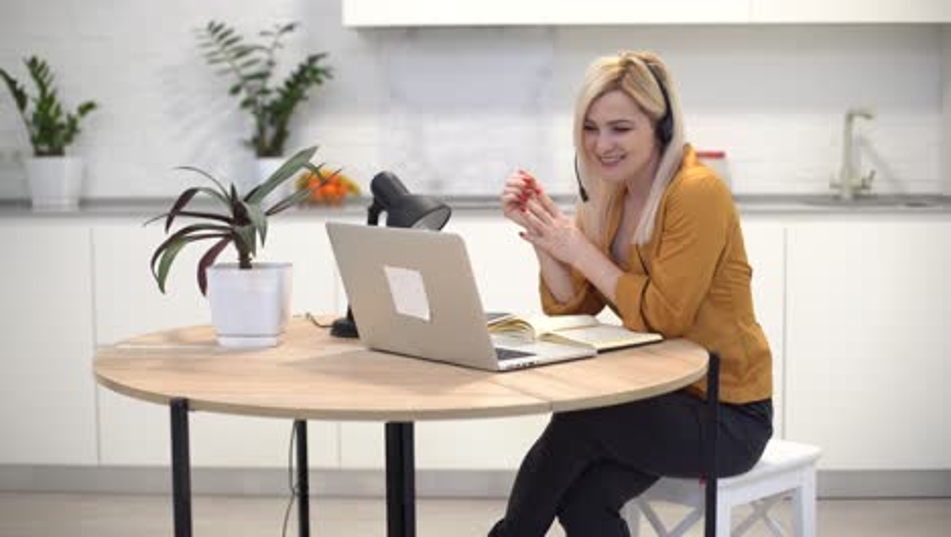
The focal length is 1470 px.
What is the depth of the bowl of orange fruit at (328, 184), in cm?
450.0
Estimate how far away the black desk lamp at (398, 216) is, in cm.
260.7
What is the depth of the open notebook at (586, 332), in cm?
260.4
